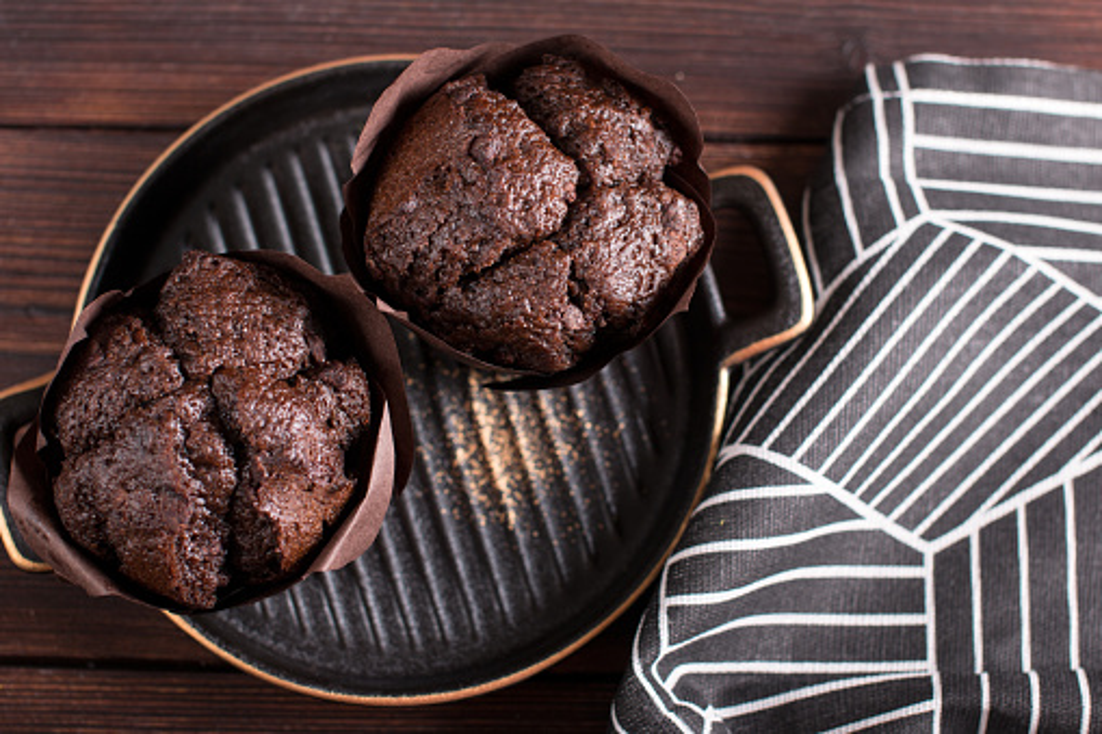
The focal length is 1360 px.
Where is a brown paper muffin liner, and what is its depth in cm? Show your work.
Position in the image: (501, 70)
Endpoints: (358, 143), (713, 221)
Span in the image = √((713 - 358)² + (221 - 143)²) = 363 px
True span ≈ 8.9 cm
Depth = focal length × true span / span in the image = 1360 × 8.9 / 363 = 33.3 cm
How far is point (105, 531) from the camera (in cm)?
31.3
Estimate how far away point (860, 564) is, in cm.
36.7
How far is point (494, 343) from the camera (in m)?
0.327
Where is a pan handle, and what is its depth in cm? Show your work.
Position in the image: (778, 258)
Endpoints: (754, 167), (776, 345)
Span in the image = √((776 - 754)² + (345 - 167)²) = 179 px
True span ≈ 4.6 cm
Depth = focal length × true span / span in the image = 1360 × 4.6 / 179 = 34.9 cm
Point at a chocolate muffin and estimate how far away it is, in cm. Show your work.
Position in the image: (206, 431)
Endpoints: (150, 587), (267, 267)
Span in the image = √((267 - 150)² + (587 - 267)²) = 341 px
True span ≈ 7.8 cm
Depth = focal length × true span / span in the image = 1360 × 7.8 / 341 = 31.1 cm
